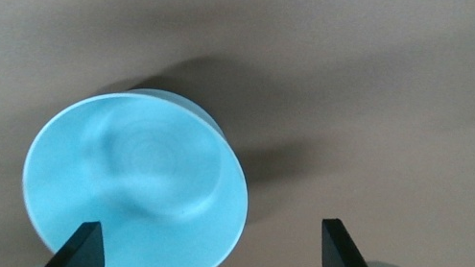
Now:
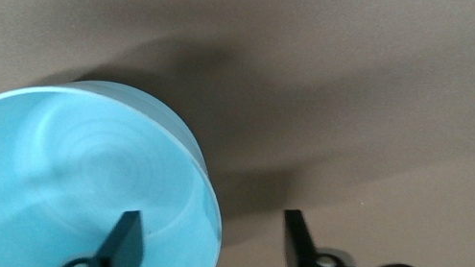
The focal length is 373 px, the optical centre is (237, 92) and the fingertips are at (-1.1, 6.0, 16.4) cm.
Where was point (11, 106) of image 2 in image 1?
[80, 112]
